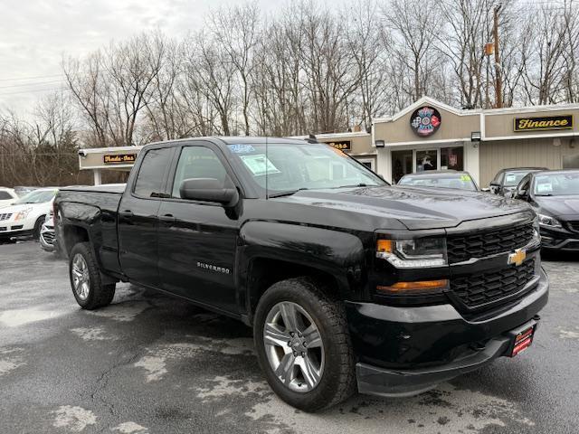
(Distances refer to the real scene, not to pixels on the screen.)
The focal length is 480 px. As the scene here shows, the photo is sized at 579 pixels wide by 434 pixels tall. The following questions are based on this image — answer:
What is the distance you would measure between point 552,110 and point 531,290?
1930 centimetres

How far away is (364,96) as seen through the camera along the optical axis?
34375 millimetres

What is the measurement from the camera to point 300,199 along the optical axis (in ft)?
10.7

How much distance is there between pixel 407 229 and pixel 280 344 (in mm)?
1192

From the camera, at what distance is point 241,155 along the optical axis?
379cm

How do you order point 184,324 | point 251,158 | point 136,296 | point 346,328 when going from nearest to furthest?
1. point 346,328
2. point 251,158
3. point 184,324
4. point 136,296

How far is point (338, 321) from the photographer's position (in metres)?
2.81

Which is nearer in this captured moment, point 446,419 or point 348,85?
point 446,419

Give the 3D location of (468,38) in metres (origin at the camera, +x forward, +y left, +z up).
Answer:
(32.25, -12.01, 12.01)

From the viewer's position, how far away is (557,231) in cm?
748

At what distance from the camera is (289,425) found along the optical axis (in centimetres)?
292

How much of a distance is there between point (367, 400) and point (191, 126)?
3864 cm

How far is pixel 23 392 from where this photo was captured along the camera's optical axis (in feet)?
11.5

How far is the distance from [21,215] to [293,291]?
1294 cm

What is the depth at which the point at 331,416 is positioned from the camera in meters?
3.01

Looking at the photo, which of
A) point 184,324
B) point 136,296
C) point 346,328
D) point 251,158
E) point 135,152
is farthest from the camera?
point 135,152

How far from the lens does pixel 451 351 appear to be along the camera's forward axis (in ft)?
8.57

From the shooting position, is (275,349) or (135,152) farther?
(135,152)

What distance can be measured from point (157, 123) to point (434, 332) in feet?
142

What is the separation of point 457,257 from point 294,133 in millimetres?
32072

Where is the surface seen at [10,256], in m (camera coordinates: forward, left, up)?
(11.02, 6.41, -0.90)

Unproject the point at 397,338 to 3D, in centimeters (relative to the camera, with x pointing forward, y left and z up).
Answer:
(255, -58, -65)

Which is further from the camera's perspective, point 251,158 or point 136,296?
point 136,296
